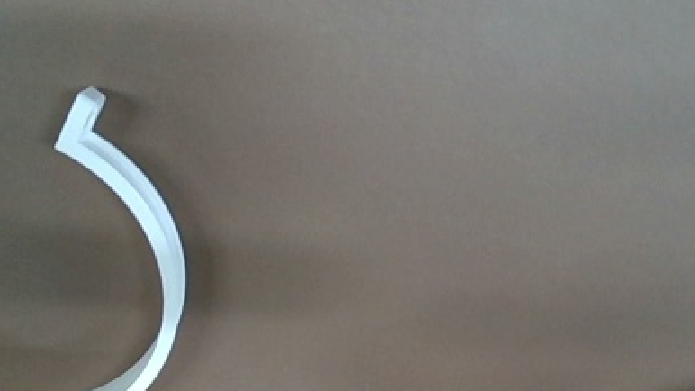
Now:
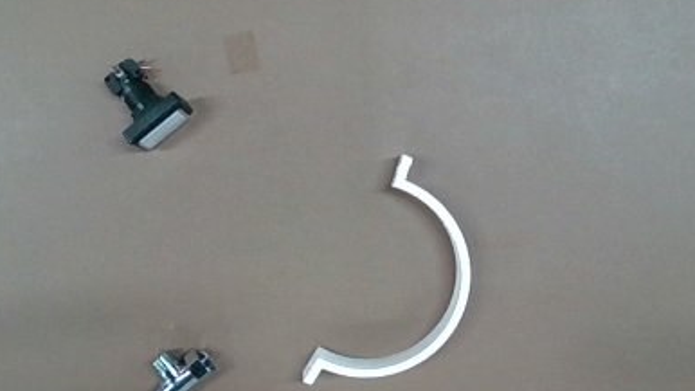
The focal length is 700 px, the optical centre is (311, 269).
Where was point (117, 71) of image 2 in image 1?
out of view
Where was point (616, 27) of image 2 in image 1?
out of view
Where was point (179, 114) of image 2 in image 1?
out of view
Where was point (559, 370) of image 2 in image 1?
out of view
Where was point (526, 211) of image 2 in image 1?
[299, 217]
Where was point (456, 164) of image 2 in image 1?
[190, 118]
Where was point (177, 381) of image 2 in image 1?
out of view
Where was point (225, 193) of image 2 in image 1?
out of view
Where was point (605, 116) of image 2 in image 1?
[461, 84]
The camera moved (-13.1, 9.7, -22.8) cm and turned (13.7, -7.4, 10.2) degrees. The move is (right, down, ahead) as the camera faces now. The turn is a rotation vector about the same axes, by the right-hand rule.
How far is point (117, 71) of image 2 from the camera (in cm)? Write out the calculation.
Match in image 1: out of view, so can't triangulate
Depth ≈ 52.7 cm
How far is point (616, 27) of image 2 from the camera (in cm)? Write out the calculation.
Match in image 1: out of view, so can't triangulate
Depth ≈ 53.1 cm
